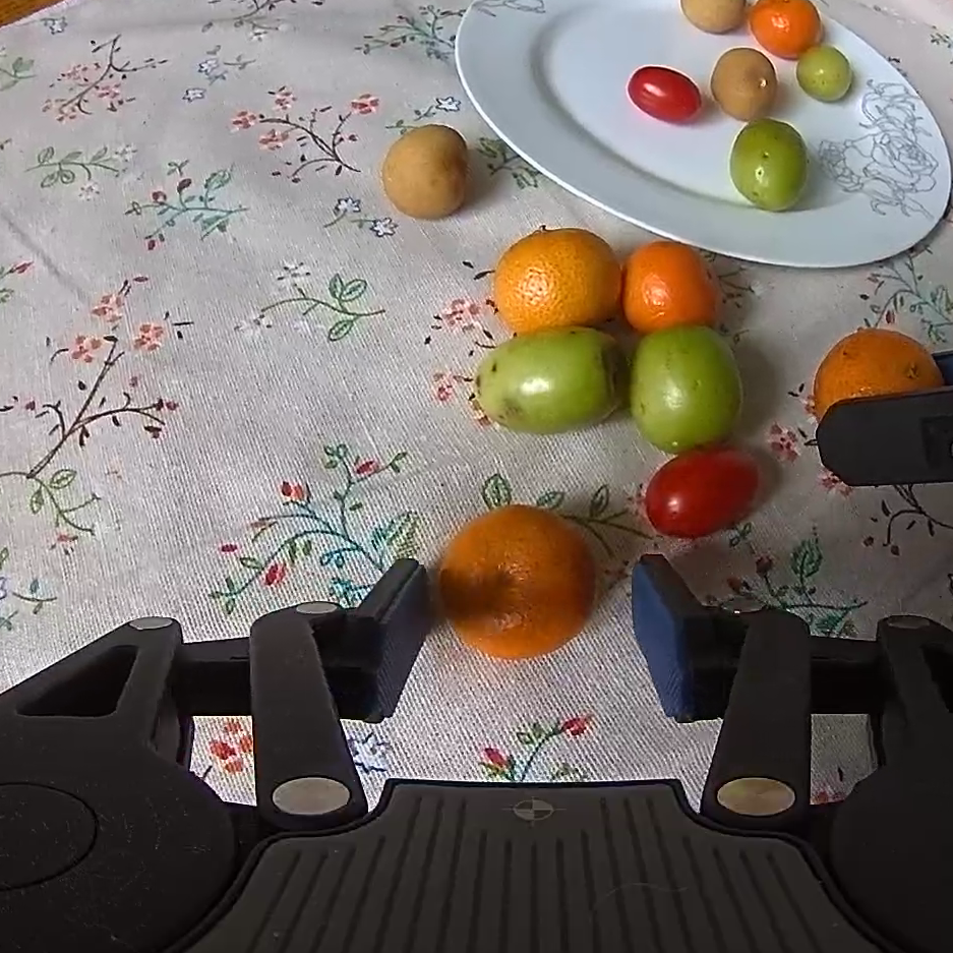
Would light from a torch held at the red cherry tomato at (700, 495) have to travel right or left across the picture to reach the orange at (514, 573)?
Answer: left
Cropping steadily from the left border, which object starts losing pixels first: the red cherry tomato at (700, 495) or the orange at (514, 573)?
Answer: the orange
